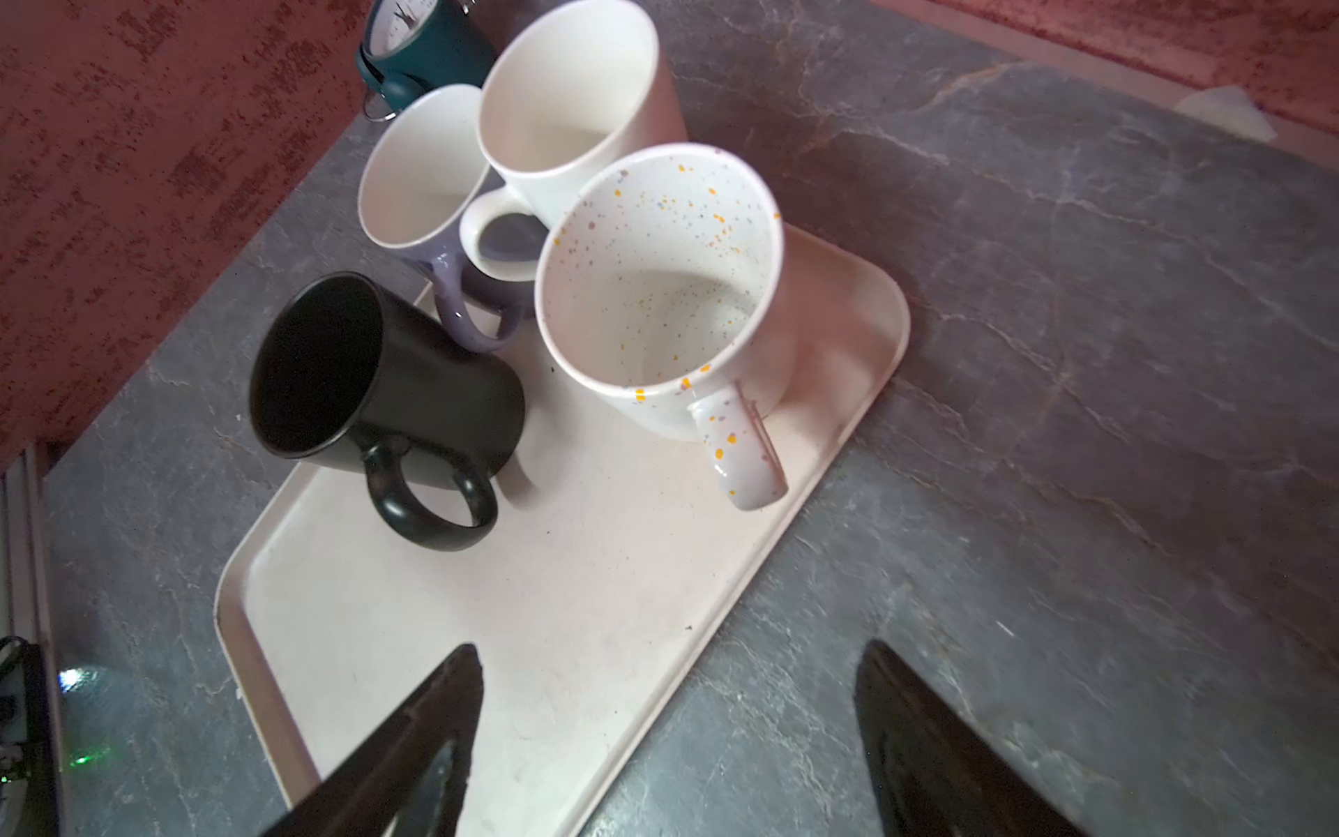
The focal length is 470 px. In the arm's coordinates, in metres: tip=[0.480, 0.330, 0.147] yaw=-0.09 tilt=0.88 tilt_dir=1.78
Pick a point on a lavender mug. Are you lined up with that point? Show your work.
Lavender mug: pixel (423, 172)
Going straight down, the gripper lands at: (751, 632)
Gap right in the image ≈ -0.152 m
Gap up in the image ≈ 0.220 m
Image right, in the arm's axes = (cos(yaw), sin(yaw)) = (cos(-0.09), sin(-0.09)) = (0.996, -0.090)
Image up, in the arm's axes = (-sin(yaw), cos(yaw)) = (0.090, 0.996)
Move = gap right × image right + gap up × image up = -0.152 × (0.996, -0.090) + 0.220 × (0.090, 0.996) = (-0.132, 0.233) m
Target = tip + move = (0.480, 0.330) + (-0.132, 0.233) = (0.348, 0.563) m
Length of the move = √((-0.132)² + 0.233²) = 0.268 m
Lined up (within 0.02 m)? 0.268 ≥ 0.02, so no
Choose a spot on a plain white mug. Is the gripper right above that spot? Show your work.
Plain white mug: pixel (573, 95)
Going straight down, the gripper lands at: (751, 632)
Gap right in the image ≈ -0.052 m
Gap up in the image ≈ 0.215 m
Image right, in the arm's axes = (cos(yaw), sin(yaw)) = (cos(-0.09), sin(-0.09)) = (0.996, -0.090)
Image up, in the arm's axes = (-sin(yaw), cos(yaw)) = (0.090, 0.996)
Move = gap right × image right + gap up × image up = -0.052 × (0.996, -0.090) + 0.215 × (0.090, 0.996) = (-0.032, 0.219) m
Target = tip + move = (0.480, 0.330) + (-0.032, 0.219) = (0.448, 0.549) m
Length of the move = √((-0.032)² + 0.219²) = 0.221 m
Lined up (within 0.02 m)? 0.221 ≥ 0.02, so no
